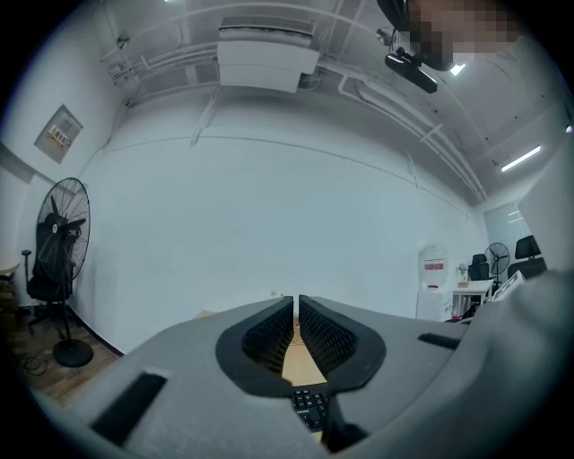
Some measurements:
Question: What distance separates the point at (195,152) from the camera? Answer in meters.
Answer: roughly 0.907 meters

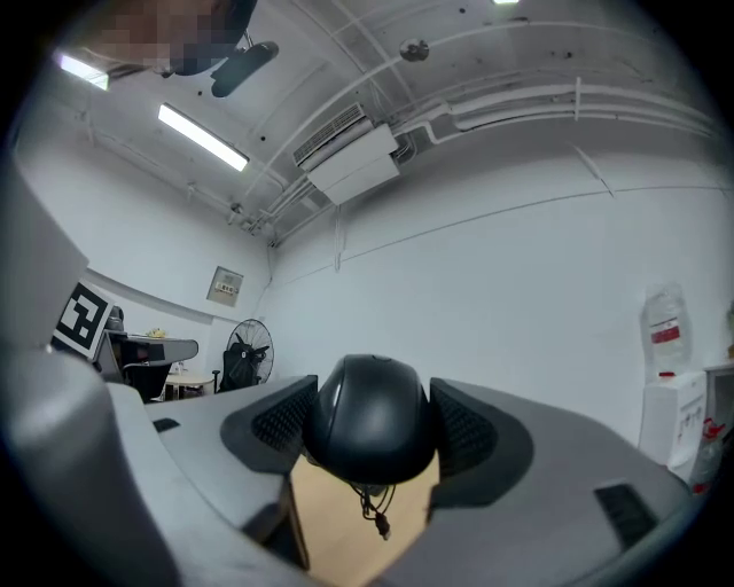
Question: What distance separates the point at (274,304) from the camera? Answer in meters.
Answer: roughly 2.385 meters

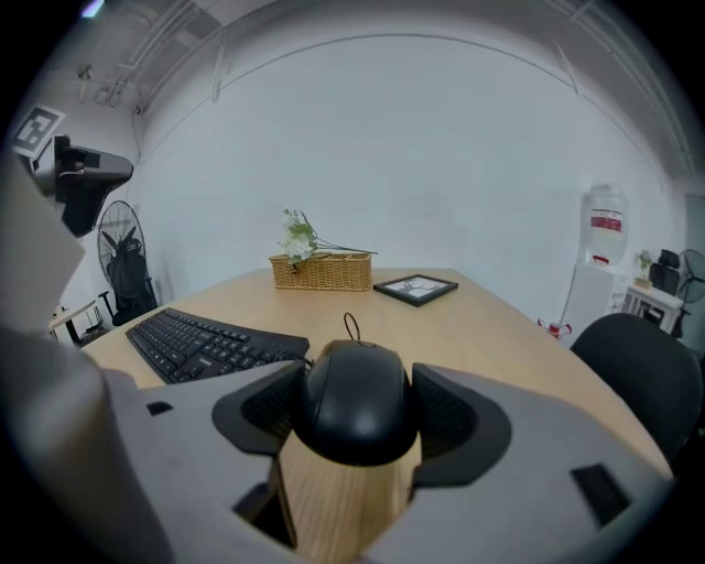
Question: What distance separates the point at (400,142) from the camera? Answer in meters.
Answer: roughly 0.570 meters

